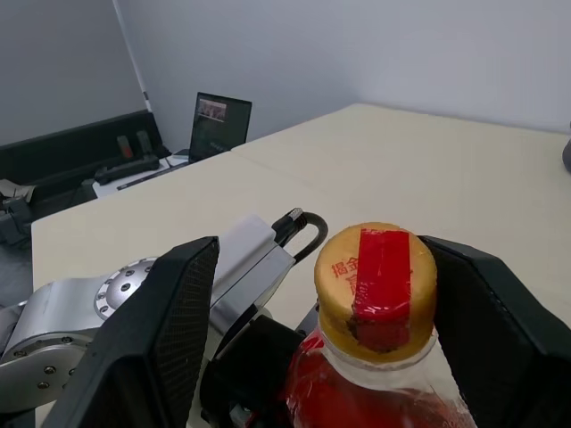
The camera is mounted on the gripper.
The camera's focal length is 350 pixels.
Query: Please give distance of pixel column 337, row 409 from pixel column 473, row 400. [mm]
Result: 35
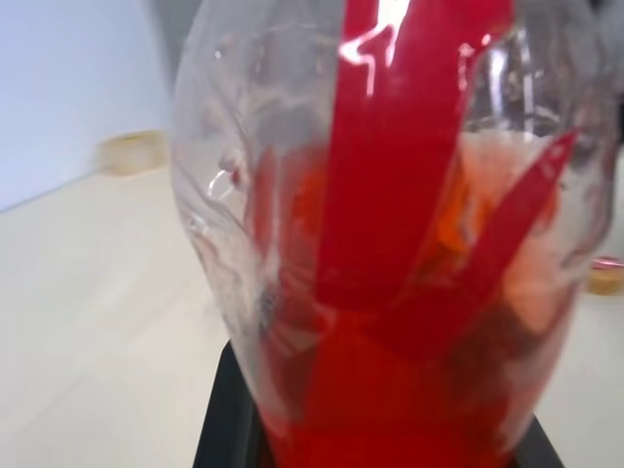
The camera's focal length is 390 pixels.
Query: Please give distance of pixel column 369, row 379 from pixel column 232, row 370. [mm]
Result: 23
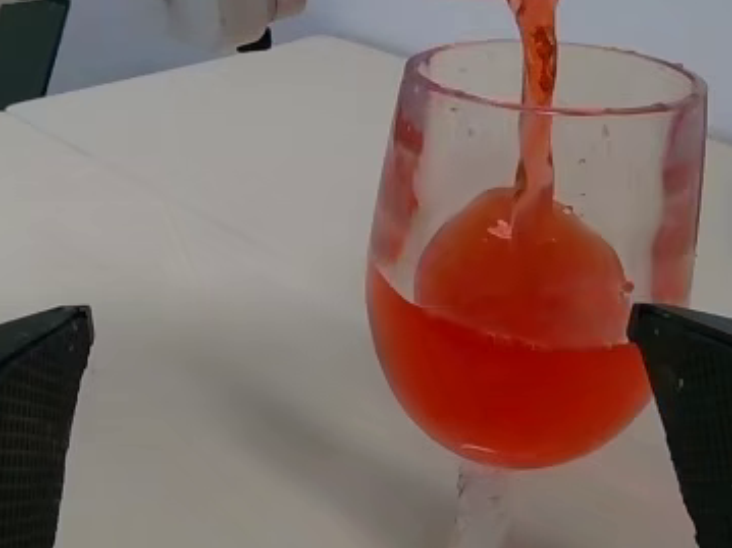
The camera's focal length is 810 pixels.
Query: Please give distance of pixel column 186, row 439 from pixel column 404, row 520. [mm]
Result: 85
